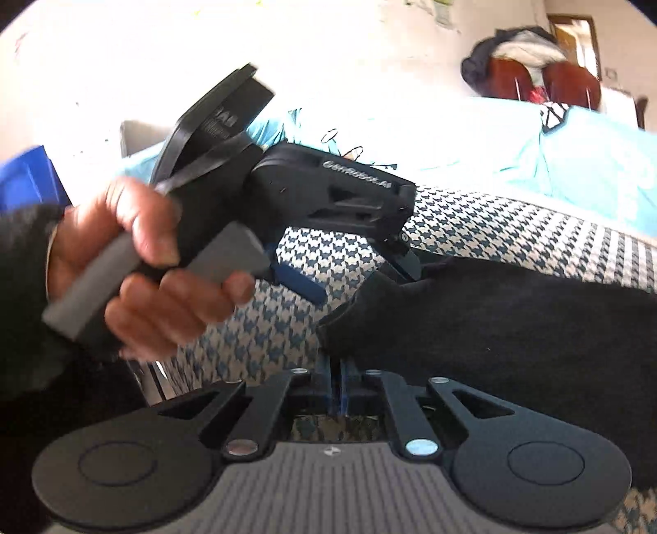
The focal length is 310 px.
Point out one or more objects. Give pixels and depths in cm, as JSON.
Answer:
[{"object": "black garment", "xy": [513, 325], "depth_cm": 21.1}]

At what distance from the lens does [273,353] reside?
0.245 m

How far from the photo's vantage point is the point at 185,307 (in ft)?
0.455

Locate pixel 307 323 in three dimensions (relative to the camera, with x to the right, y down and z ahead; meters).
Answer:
(-0.021, 0.034, 0.271)

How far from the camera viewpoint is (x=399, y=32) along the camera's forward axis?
1150 mm

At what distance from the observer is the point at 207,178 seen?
144 millimetres

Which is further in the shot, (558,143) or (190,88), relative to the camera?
(190,88)

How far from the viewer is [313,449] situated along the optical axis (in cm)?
5.6

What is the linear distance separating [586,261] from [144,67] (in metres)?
1.367

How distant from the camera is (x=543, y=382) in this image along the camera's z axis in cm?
16.4

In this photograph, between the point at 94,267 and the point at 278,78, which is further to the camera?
the point at 278,78

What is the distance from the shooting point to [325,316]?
274 millimetres

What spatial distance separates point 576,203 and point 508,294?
304mm

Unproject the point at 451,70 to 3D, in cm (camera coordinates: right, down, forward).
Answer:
(71.0, -127.0, 138.3)

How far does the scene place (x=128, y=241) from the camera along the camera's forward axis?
0.124m

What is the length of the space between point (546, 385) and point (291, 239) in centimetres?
36.2

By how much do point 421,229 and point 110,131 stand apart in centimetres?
76.4

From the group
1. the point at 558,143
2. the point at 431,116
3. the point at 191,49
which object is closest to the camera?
the point at 558,143
